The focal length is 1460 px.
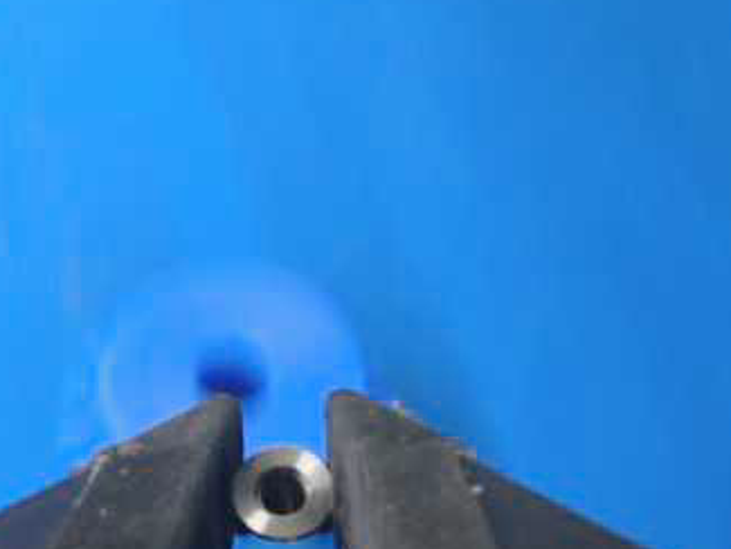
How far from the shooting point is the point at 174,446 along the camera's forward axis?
136 millimetres

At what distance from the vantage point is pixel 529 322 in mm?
345

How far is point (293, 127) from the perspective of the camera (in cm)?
38.2

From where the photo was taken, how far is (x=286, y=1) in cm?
41.3

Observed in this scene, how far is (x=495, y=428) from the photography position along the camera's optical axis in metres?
0.324

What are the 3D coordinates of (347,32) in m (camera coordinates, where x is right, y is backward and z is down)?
(-0.005, -0.406, -0.066)

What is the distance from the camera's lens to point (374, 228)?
1.186 ft

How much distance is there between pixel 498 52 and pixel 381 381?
11.7 centimetres

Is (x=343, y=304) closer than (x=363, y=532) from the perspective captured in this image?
No

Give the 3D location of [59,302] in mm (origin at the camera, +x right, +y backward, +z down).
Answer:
(-71, -338, 6)

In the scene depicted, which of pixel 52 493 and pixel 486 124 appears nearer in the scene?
pixel 52 493

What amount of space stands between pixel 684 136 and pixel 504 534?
0.962ft

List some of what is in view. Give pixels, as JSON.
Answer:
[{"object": "shaft", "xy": [286, 491]}, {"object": "small gear", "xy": [232, 363]}]

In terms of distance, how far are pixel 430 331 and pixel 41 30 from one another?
142mm

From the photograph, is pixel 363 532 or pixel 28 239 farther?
pixel 28 239

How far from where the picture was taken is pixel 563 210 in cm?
37.0

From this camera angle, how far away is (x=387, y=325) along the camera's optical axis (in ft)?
1.121

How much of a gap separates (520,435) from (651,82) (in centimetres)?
12.5
